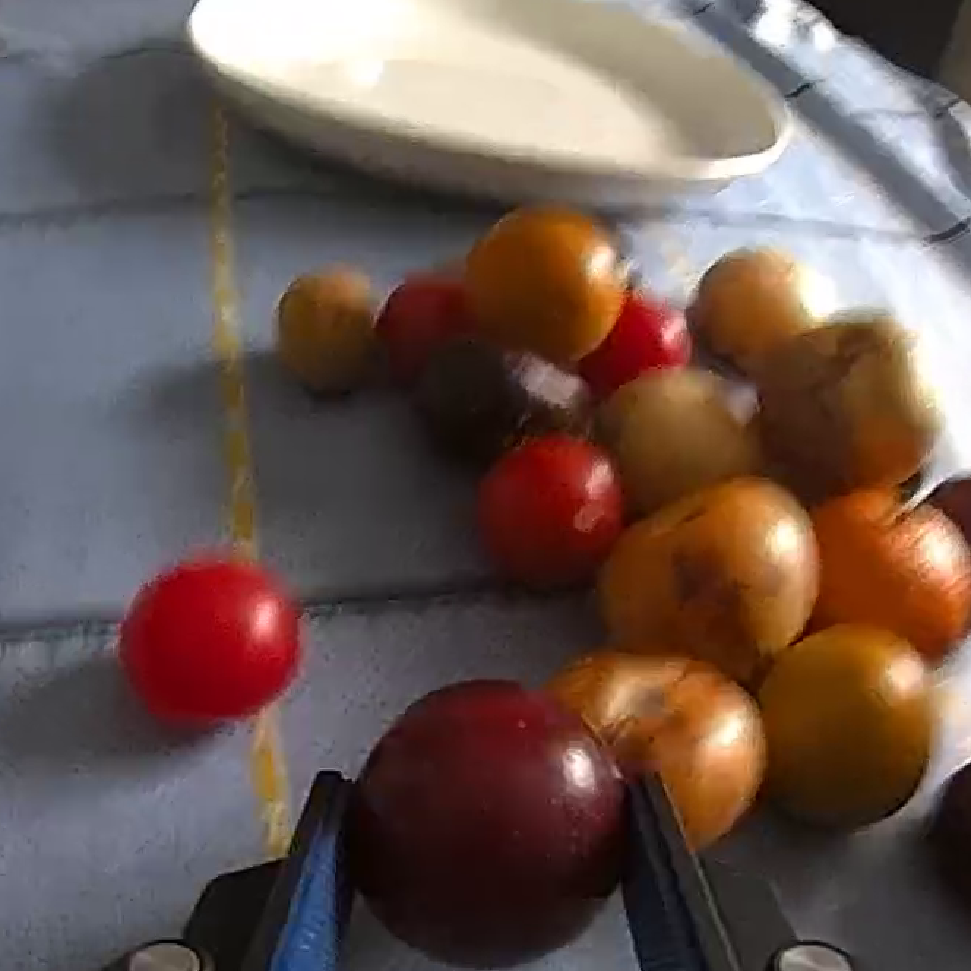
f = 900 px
Vertical direction of the white plate @ (413,72) from the dark fruit @ (486,825) in the frame: up
the depth move for the white plate @ (413,72) to reach the dark fruit @ (486,825), relative to the camera, is closer
